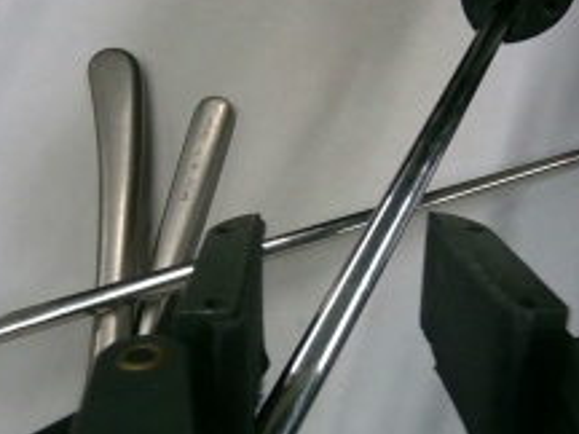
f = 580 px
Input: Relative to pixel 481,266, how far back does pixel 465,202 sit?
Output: 9.2 cm.
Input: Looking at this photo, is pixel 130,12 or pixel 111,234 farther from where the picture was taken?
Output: Pixel 130,12.
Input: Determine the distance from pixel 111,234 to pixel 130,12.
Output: 8.7 cm.
